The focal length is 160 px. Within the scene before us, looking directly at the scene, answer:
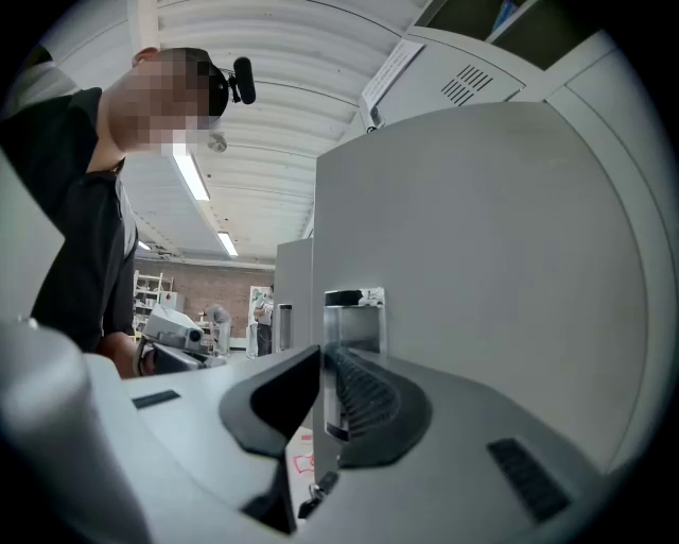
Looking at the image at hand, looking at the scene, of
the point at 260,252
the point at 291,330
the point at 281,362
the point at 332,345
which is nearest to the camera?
the point at 281,362

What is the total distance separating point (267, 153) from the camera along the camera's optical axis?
152.8 centimetres

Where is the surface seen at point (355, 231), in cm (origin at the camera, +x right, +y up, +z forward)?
(1.6, 3.0, 11.9)

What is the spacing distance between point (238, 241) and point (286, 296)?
3.982 metres

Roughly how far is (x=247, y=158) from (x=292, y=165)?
546mm

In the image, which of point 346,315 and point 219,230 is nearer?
point 346,315

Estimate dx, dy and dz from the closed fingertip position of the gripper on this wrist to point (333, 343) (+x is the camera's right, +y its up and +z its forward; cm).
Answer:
(0.6, 0.0, 0.5)

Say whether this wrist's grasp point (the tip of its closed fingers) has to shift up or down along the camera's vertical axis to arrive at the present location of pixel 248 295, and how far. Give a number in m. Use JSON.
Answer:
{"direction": "down", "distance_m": 0.661}

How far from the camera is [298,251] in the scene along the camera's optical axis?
13.97 inches

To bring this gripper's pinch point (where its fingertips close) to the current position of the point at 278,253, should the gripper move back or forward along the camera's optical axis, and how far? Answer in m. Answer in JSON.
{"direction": "forward", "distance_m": 0.268}

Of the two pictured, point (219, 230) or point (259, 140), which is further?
point (219, 230)

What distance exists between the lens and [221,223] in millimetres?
2743

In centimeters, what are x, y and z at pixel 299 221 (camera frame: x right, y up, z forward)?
(-68.0, 96.4, 302.3)

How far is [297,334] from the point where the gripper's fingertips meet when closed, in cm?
22.8

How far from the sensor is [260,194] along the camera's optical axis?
7.143 ft

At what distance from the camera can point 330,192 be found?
0.135m

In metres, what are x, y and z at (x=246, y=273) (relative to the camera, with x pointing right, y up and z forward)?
(-2.538, -0.077, 4.309)

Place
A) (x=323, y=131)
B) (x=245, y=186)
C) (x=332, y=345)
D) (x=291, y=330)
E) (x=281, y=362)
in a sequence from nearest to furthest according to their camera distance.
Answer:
(x=281, y=362)
(x=332, y=345)
(x=291, y=330)
(x=323, y=131)
(x=245, y=186)

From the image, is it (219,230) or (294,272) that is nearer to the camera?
(294,272)

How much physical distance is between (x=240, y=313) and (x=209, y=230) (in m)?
2.457

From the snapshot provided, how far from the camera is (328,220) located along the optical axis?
0.131m

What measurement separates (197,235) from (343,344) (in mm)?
4063

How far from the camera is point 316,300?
0.126 metres

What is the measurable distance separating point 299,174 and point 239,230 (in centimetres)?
196.5

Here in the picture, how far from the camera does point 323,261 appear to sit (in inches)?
5.04

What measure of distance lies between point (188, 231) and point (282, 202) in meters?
2.221

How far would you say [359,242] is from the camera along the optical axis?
0.116 meters
